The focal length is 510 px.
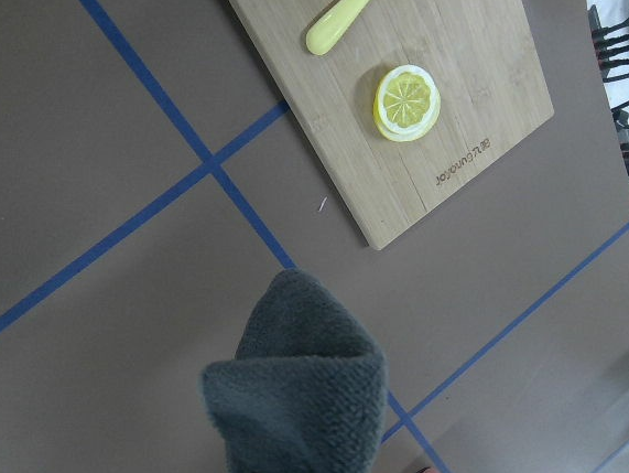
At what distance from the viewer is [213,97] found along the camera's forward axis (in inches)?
16.16

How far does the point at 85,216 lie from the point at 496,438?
1.969ft

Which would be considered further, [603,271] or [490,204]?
[603,271]

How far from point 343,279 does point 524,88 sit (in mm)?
263

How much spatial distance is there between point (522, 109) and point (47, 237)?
1.494 ft

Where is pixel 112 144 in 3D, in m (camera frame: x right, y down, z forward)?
(-0.155, -0.070, 0.391)

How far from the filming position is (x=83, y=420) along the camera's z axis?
17.79 inches

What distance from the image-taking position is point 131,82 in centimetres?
38.2

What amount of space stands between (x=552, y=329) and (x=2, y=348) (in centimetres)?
62.5

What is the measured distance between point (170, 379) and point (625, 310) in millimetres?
627

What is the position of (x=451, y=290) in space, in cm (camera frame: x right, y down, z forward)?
(15.4, 6.1, 58.2)

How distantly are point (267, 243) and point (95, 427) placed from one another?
228mm

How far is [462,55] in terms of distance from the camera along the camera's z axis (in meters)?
0.474

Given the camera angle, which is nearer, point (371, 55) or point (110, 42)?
point (110, 42)

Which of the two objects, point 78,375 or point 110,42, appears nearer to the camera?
point 110,42

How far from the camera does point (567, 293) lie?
667 mm

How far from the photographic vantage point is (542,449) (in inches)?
29.78

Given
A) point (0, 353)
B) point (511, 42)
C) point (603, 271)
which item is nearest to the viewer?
point (0, 353)

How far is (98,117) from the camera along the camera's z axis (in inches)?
14.99

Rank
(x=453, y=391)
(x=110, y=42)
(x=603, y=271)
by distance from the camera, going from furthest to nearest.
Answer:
1. (x=603, y=271)
2. (x=453, y=391)
3. (x=110, y=42)

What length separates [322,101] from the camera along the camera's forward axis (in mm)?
433

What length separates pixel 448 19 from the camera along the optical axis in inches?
17.97

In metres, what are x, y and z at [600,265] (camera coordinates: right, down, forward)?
(0.373, 0.037, 0.675)
